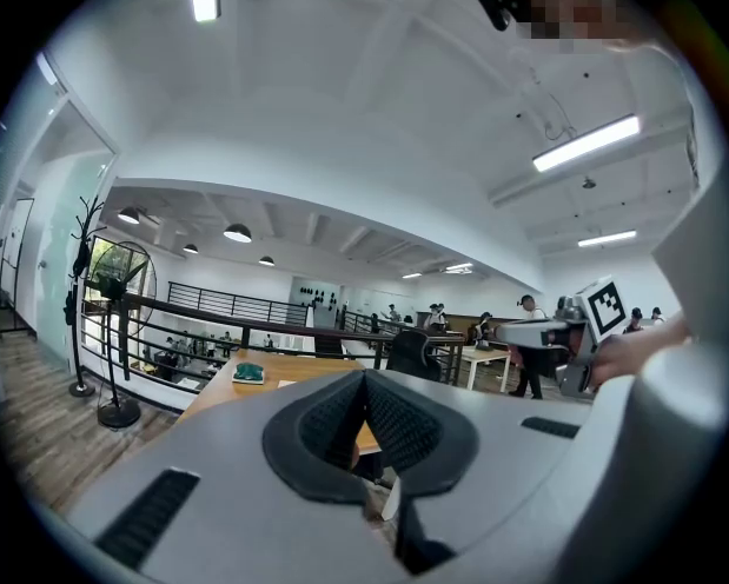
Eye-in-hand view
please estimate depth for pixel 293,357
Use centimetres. 134
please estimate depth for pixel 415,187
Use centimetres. 207
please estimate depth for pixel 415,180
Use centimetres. 208
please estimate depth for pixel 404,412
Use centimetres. 7
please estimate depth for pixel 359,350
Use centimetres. 529
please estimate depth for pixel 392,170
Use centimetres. 195
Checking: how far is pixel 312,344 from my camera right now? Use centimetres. 475
